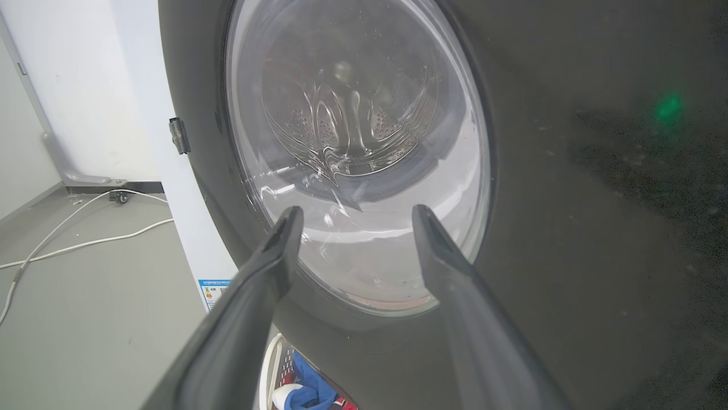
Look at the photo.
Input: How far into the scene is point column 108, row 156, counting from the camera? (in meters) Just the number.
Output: 0.97
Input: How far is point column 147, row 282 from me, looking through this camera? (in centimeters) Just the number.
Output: 71
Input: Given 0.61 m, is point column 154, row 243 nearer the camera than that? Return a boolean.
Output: False
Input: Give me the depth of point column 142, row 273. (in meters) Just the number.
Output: 0.74
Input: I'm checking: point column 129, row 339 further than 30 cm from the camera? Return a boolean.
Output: True
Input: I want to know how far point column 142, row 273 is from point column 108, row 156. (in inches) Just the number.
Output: 21
